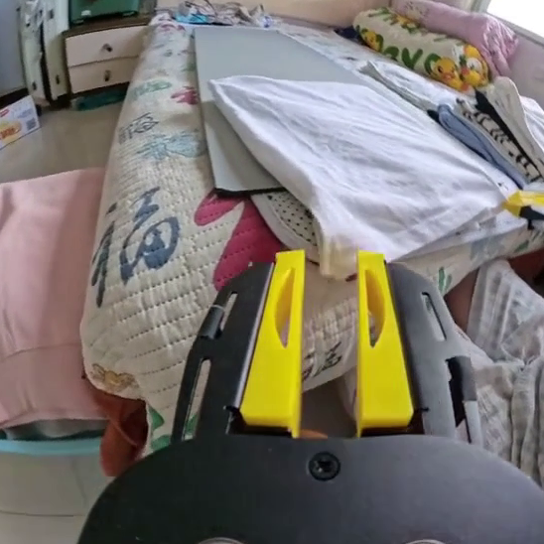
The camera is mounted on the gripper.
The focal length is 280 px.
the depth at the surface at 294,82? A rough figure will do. Approx. 43 cm.
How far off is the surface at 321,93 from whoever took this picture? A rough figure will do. Approx. 43 cm.
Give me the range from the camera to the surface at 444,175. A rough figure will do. Approx. 30 cm.
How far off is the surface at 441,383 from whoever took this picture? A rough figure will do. Approx. 6 cm.
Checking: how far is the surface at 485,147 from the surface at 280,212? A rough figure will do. Approx. 63 cm.
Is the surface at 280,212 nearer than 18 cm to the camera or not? No.
